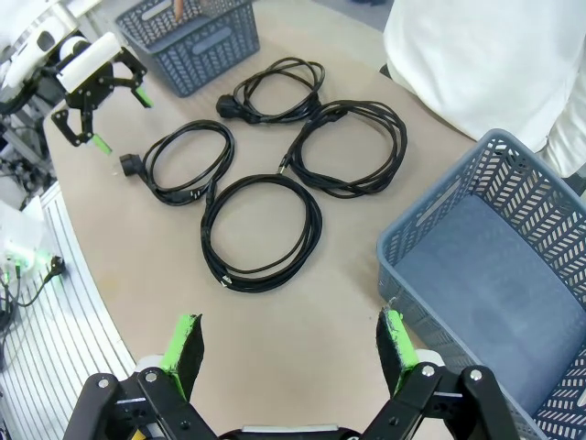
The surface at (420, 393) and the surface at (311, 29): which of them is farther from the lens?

The surface at (311, 29)

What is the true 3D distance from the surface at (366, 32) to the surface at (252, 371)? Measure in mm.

Approximately 2272 mm

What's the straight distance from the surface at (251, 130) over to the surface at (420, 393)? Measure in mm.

Approximately 500 mm

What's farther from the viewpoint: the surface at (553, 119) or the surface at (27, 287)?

The surface at (27, 287)

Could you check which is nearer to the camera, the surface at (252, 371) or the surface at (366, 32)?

The surface at (252, 371)

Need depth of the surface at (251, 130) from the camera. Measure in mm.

Approximately 525 mm

